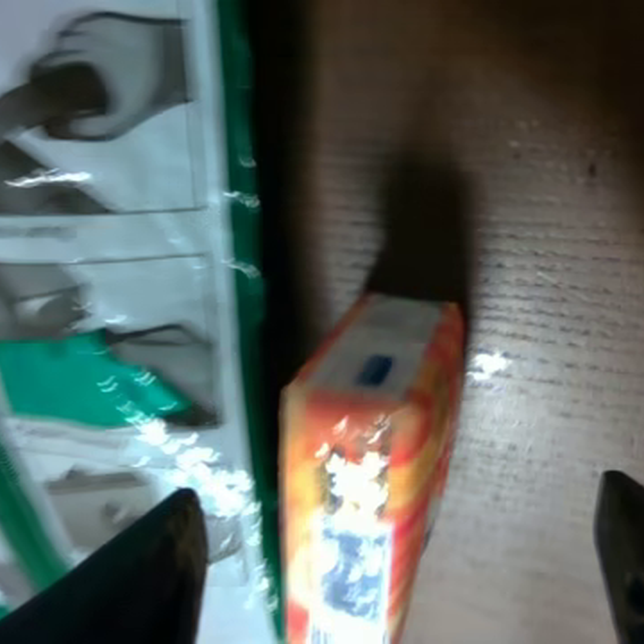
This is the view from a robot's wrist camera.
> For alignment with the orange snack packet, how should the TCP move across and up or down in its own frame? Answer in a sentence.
Lining up the fingers on the orange snack packet means moving them 0.2 centimetres left and 1.5 centimetres up.
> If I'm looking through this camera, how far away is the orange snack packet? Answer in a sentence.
The distance from the camera to the orange snack packet is 10.6 centimetres.
